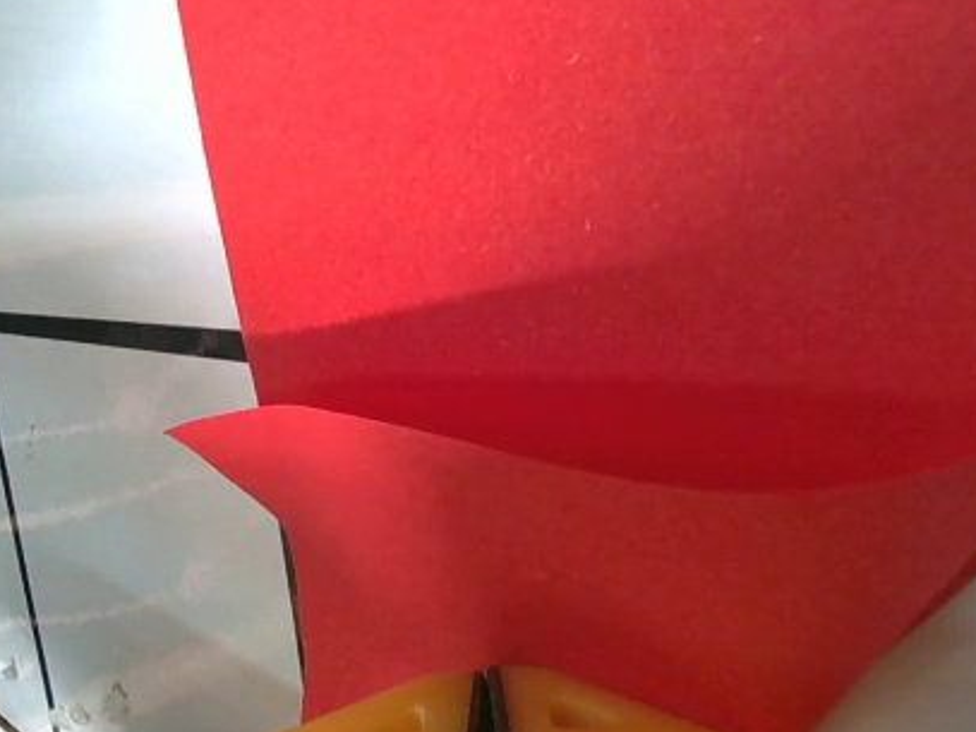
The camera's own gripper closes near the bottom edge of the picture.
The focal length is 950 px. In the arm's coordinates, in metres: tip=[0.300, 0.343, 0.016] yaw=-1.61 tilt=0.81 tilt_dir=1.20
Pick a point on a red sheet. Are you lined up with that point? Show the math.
Red sheet: pixel (701, 152)
Where the gripper would land if lowered vertically: (505, 708)
Gap right in the picture ≈ 0.021 m
Gap up in the picture ≈ 0.054 m
Picture right, in the arm's axes = (cos(yaw), sin(yaw)) = (cos(-1.61), sin(-1.61)) = (-0.039, -0.999)
Picture up, in the arm's axes = (-sin(yaw), cos(yaw)) = (0.999, -0.039)
Move = gap right × picture right + gap up × picture up = 0.021 × (-0.039, -0.999) + 0.054 × (0.999, -0.039) = (0.053, -0.023) m
New position = tip + move = (0.300, 0.343) + (0.053, -0.023) = (0.353, 0.320) m
Distance to move = √(0.053² + (-0.023)²) = 0.058 m
Lined up (within 0.02 m)? 0.058 ≥ 0.02, so no
